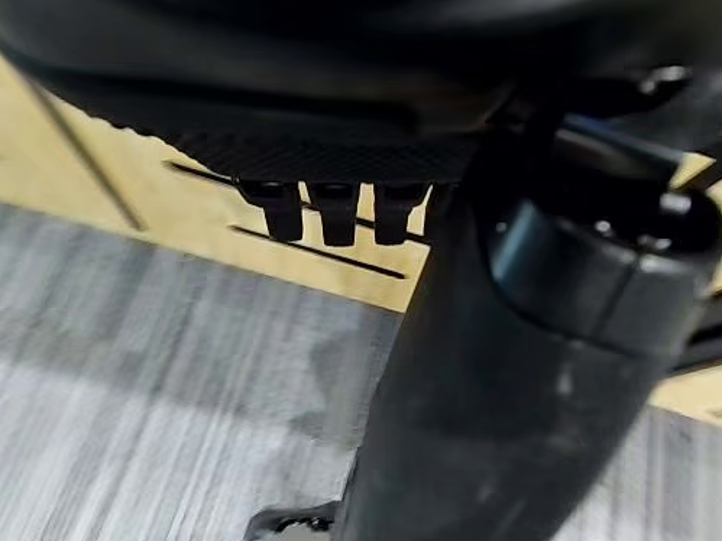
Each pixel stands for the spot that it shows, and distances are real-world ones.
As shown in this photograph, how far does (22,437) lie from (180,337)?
0.21 m

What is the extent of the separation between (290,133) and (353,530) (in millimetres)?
77

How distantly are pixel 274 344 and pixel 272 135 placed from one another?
0.56 metres

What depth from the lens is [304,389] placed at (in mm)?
586

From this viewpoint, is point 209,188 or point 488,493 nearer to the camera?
point 488,493

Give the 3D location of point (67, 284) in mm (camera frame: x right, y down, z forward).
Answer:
(-396, 20, 601)

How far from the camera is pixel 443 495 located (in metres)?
0.07

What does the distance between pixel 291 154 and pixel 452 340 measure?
40 mm

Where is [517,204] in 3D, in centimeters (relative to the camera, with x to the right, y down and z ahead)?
(1.8, -0.8, 5.1)

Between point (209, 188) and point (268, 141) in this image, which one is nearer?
point (268, 141)

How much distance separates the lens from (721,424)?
25.91 inches

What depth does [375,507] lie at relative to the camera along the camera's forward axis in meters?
0.08

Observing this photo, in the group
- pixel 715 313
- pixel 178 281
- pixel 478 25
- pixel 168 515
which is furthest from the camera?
pixel 178 281

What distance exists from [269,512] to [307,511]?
0.151ft

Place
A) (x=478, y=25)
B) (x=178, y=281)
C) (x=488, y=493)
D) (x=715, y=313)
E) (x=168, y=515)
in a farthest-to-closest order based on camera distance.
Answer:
(x=178, y=281) > (x=168, y=515) > (x=715, y=313) > (x=488, y=493) > (x=478, y=25)

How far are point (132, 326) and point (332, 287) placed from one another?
0.28m

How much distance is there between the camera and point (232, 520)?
20.38 inches

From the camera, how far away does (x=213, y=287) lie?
0.62 metres

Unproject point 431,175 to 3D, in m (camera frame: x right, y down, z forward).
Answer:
(0.013, -0.016, 0.078)

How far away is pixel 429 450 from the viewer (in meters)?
0.07

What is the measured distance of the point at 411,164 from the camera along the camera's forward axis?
74 millimetres

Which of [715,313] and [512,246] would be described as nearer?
[512,246]

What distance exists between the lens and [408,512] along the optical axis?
7.3 centimetres
